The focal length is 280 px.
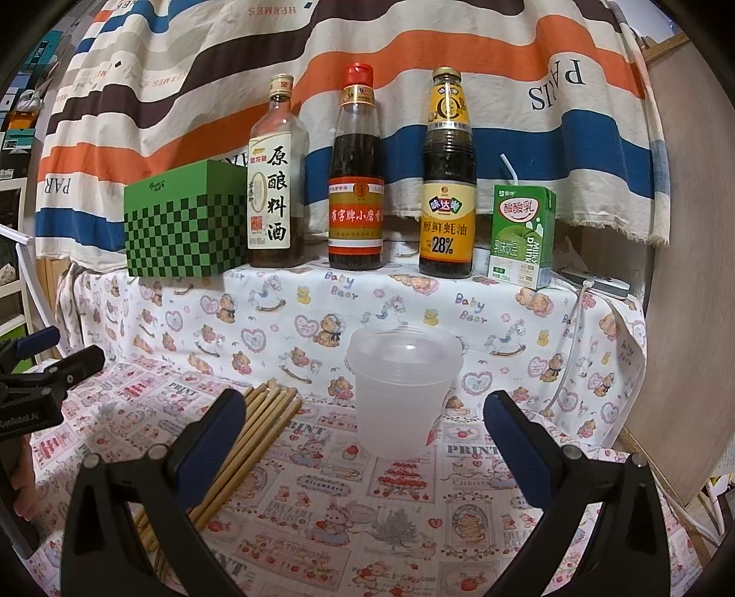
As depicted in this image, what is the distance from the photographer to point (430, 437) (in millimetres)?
223

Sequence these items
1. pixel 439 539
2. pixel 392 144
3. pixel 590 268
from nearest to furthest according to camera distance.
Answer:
pixel 439 539 → pixel 392 144 → pixel 590 268

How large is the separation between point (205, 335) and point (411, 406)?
27.7cm

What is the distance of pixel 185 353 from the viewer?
340mm

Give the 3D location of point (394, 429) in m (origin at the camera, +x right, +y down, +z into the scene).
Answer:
(0.023, 0.097, 0.214)

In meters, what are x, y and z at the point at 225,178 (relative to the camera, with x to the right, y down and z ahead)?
(-0.163, -0.152, 0.271)

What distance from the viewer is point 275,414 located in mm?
272

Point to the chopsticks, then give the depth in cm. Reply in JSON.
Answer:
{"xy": [247, 437], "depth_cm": 23.4}

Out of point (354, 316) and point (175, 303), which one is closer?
point (354, 316)

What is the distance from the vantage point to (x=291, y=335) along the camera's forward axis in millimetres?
306

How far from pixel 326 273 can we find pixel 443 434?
205 mm

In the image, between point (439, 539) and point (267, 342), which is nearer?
point (439, 539)

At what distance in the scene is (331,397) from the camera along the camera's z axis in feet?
1.056

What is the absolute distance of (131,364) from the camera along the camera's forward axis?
1.090ft

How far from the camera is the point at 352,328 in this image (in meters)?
0.294

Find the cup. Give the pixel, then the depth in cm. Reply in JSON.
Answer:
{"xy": [404, 391], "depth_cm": 19.4}

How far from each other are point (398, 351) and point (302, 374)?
0.411 feet

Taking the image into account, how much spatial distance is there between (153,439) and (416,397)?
262 millimetres

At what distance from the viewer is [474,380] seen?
0.950 feet
